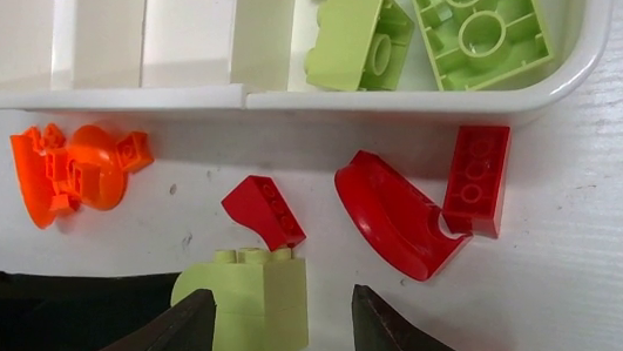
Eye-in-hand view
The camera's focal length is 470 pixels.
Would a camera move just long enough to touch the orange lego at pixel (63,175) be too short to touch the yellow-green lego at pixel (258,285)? No
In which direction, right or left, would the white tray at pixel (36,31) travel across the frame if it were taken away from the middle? Left
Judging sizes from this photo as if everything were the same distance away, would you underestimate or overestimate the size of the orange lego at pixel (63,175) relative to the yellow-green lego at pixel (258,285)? Underestimate
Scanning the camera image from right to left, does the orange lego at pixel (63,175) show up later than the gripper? Yes
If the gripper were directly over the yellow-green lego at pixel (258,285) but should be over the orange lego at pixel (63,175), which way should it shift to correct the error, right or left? Left
